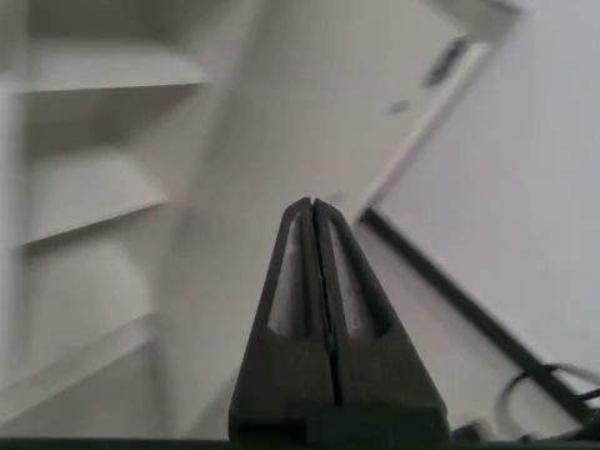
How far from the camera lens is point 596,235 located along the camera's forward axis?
1023 millimetres

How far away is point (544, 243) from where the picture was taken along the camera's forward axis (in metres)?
1.098

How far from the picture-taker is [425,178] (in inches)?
49.58

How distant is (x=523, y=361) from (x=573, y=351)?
129mm

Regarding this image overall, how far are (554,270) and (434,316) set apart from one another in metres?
0.345

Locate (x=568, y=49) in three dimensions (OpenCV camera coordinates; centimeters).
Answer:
(62.1, -40.8, 97.8)

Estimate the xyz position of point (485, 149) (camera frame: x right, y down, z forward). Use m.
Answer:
(0.502, -0.206, 1.136)

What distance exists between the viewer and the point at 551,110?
1024 mm

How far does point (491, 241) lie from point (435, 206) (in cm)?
18.6

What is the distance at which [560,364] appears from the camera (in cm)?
113.1

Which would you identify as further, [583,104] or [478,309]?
[478,309]

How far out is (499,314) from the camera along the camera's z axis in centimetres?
120.8

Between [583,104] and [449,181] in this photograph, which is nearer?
[583,104]

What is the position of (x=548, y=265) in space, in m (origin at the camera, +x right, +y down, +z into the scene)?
(0.652, 0.107, 1.104)

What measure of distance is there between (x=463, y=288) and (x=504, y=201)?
29.0 centimetres

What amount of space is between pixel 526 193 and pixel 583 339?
40.7cm

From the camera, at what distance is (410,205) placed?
51.49 inches

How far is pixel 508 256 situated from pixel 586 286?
19.1cm

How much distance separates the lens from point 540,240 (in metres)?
1.102

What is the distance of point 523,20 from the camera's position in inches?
40.17

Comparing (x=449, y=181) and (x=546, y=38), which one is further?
(x=449, y=181)
